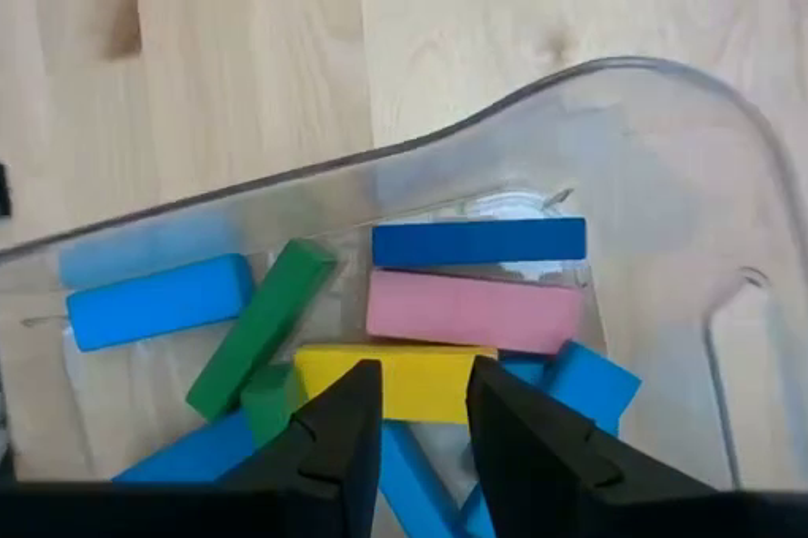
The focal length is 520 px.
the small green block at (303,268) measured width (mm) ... 18
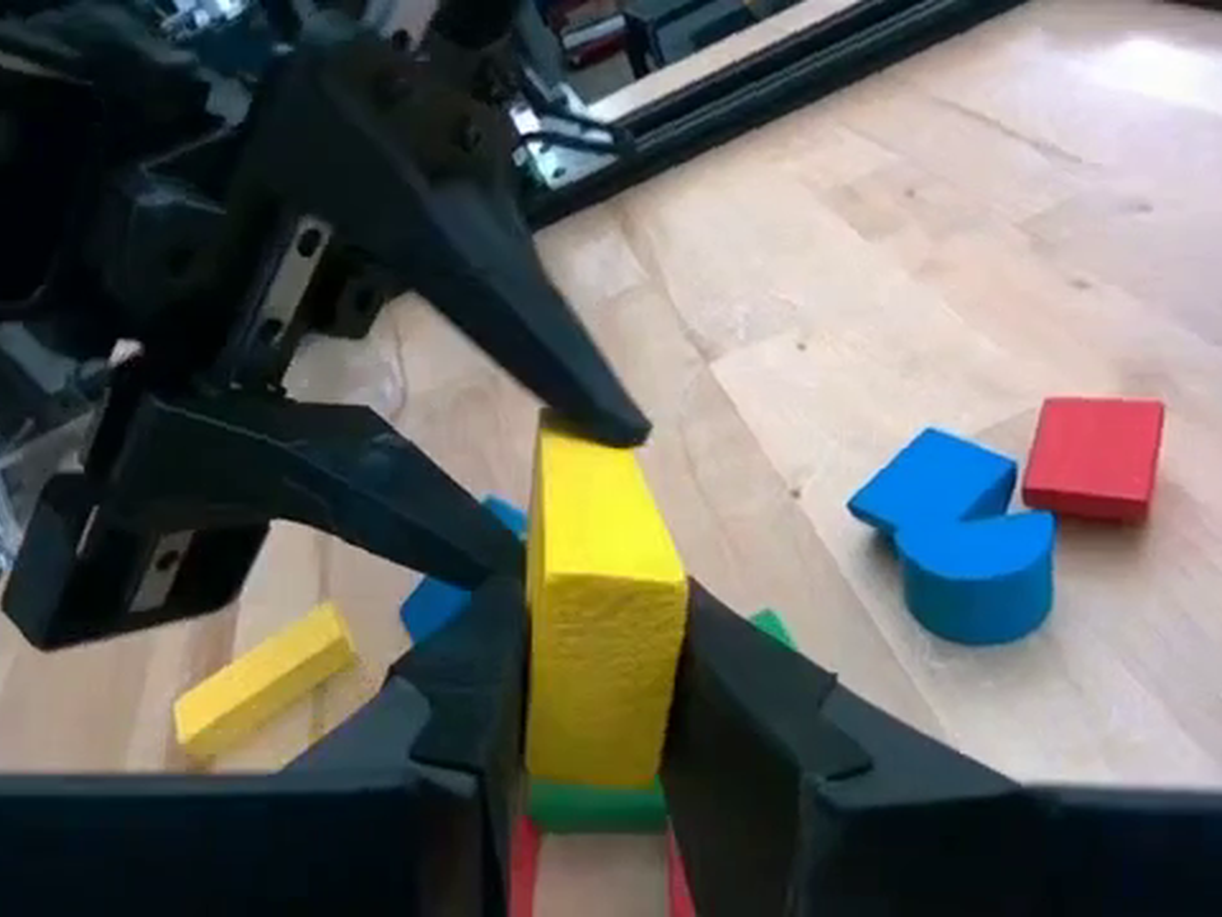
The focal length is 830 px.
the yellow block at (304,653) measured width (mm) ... 25
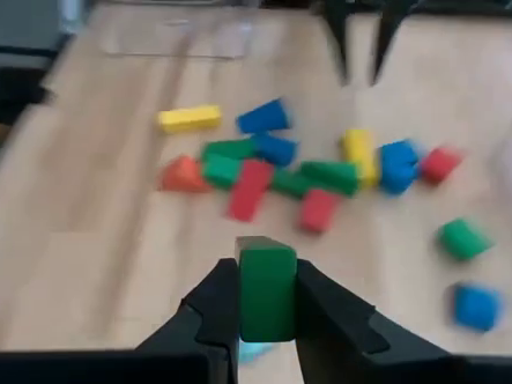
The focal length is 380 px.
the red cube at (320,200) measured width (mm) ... 31
